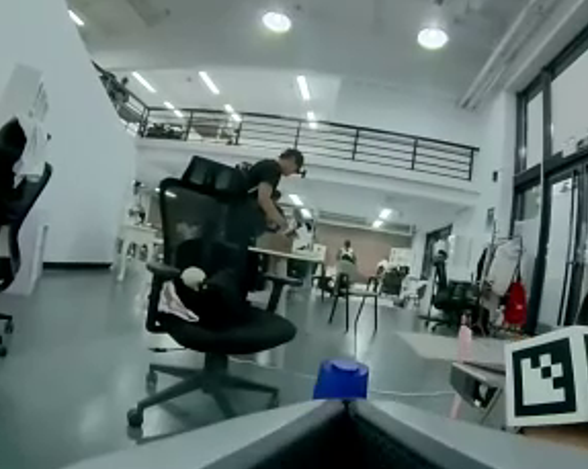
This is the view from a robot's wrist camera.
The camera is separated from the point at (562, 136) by 3.44 metres.
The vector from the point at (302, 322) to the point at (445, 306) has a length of 2.37 metres.
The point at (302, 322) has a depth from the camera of 3.43 metres.
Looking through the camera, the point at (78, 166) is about 3.80 metres away.
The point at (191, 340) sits 1.02 metres from the camera.
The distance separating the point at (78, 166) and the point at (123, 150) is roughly 1.20 metres.
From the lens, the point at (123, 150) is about 4.90 metres away.
